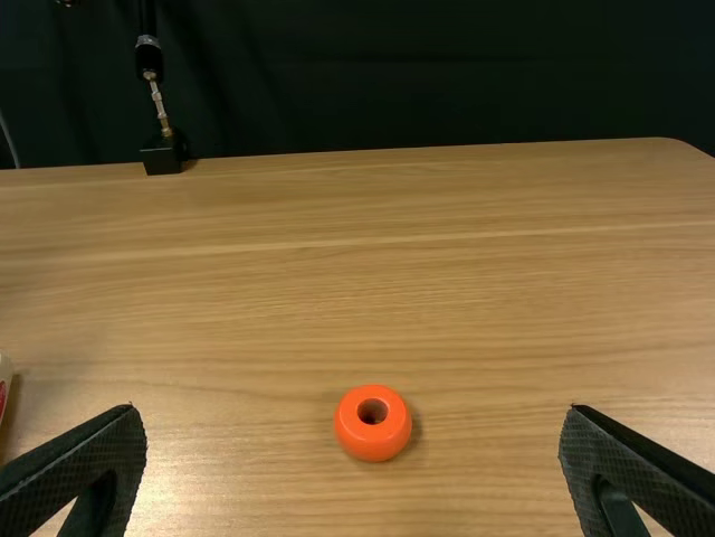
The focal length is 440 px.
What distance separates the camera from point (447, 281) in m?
0.364

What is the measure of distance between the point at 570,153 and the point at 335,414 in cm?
49.9

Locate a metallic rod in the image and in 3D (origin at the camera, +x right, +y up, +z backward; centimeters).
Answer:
(159, 100), at (-25.0, 22.3, -56.3)

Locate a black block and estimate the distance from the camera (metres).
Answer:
(163, 157), 0.558 metres

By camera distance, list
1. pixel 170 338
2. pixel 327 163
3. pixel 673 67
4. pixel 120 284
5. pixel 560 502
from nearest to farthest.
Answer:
1. pixel 560 502
2. pixel 170 338
3. pixel 120 284
4. pixel 327 163
5. pixel 673 67

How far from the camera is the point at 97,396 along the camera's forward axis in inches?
11.11

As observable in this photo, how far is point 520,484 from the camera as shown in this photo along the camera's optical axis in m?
0.225

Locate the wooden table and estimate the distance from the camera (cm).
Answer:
(469,281), 36.3 cm

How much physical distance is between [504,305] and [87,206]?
471 mm

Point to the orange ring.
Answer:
(348, 423)

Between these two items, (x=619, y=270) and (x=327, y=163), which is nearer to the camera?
(x=619, y=270)

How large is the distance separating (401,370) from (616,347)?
150 mm

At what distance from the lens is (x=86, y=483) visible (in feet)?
0.250

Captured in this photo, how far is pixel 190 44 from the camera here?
62.4 cm

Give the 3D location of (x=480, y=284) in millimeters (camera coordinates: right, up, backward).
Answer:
(108, -12, -359)

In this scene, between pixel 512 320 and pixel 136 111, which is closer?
pixel 512 320

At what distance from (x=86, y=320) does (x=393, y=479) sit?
0.269 metres

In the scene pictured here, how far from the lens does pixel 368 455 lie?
0.230 metres

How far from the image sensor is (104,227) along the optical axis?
1.512ft

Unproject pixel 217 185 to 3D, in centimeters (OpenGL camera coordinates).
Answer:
(-16.4, 10.5, -53.3)

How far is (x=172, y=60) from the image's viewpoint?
63.7 cm
